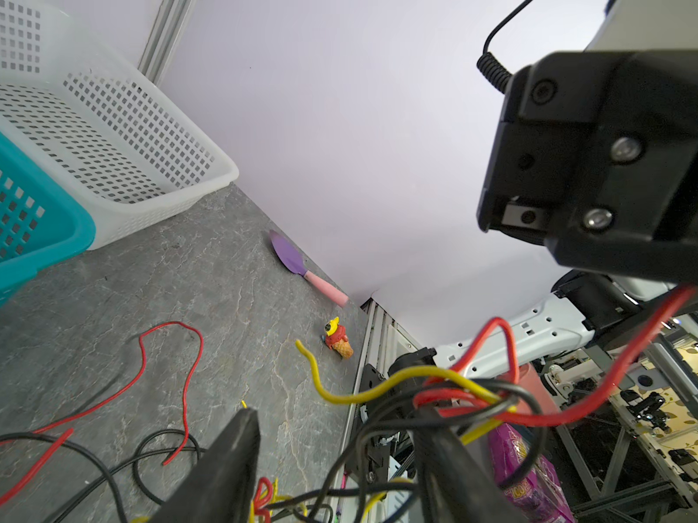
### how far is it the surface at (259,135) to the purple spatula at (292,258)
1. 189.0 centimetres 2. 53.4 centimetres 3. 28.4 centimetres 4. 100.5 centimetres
3

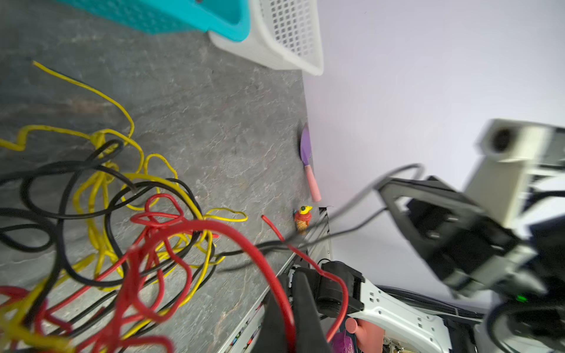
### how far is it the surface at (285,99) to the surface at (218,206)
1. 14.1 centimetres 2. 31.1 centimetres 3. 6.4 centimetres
2

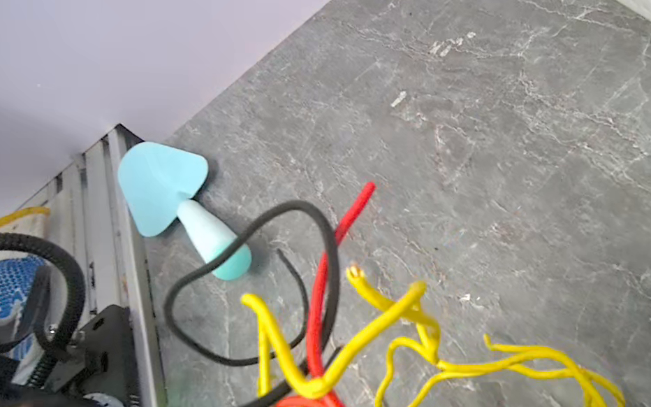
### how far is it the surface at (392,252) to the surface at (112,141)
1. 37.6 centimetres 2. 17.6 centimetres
1

